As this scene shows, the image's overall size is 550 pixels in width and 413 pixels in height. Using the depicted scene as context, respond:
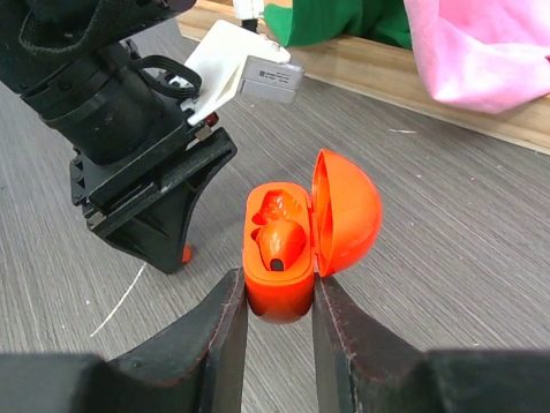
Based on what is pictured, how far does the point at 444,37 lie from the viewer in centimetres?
32.7

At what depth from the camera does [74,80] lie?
0.226m

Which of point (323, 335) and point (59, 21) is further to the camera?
point (59, 21)

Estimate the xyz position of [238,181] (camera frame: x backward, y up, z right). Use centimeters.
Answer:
(-40.3, 2.2, -3.2)

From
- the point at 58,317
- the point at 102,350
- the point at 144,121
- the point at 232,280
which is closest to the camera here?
the point at 232,280

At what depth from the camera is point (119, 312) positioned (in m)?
0.325

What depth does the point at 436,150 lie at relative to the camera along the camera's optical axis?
1.287 feet

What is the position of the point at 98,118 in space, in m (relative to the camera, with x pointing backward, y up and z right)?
(-0.241, 0.046, -0.092)

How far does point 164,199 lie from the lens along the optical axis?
28.7 centimetres

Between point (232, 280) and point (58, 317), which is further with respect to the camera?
point (58, 317)

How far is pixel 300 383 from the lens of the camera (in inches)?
10.54

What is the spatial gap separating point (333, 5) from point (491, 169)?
201mm

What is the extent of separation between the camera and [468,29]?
0.398m

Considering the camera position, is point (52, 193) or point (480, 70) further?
point (52, 193)

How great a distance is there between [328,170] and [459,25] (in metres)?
0.339

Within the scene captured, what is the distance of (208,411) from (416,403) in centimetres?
4.5

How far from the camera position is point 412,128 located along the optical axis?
1.369 ft

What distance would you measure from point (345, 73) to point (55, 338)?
0.353 meters

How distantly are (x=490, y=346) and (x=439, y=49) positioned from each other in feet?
0.674

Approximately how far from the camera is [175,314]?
0.317 meters

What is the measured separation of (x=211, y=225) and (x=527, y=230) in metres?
0.239

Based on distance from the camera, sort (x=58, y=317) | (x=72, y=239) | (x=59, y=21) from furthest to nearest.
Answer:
(x=72, y=239), (x=58, y=317), (x=59, y=21)

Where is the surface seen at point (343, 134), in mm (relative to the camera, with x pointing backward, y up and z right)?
(-427, 67, 64)
